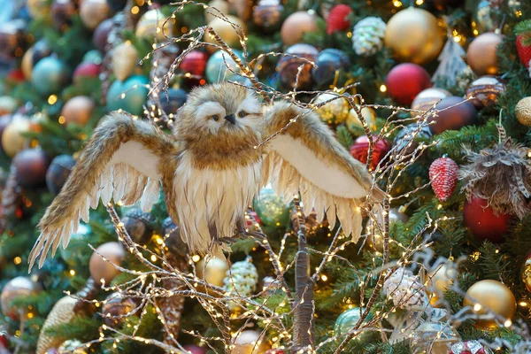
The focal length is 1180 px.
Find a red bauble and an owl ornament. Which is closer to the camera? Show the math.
Red bauble: pixel (485, 220), depth ≈ 189.7 cm
Owl ornament: pixel (210, 170), depth ≈ 166.0 cm
Comparison: 166.0 < 189.7
Answer: owl ornament
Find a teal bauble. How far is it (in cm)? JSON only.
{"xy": [76, 247], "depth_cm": 226.9}
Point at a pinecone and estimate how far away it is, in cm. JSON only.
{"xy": [443, 177], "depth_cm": 192.7}
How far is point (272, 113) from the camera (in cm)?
172.5
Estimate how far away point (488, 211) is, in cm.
189.0
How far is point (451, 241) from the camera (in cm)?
191.8
